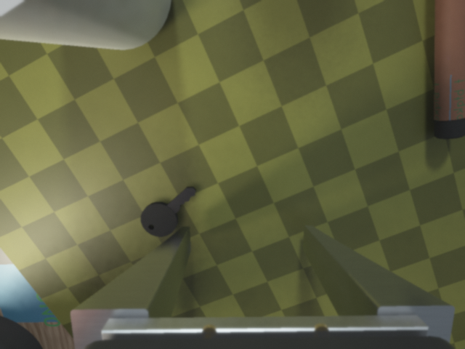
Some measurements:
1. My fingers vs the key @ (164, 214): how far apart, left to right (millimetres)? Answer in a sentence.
The lateral move that lines the hand up with the key @ (164, 214) is 55 mm left.
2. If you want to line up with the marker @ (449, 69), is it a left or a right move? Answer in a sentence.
Relative to the end effector, the marker @ (449, 69) falls on the right.
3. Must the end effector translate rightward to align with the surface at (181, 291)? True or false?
false
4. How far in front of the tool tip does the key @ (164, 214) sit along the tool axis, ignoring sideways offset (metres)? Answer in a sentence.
Depth-wise, along the approach, the key @ (164, 214) lies in front of the fingers by 0.006 m.
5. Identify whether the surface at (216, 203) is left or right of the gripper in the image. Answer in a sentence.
To grasp the surface at (216, 203), the jaws have to slide left.
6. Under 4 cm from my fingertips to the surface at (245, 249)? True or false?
true
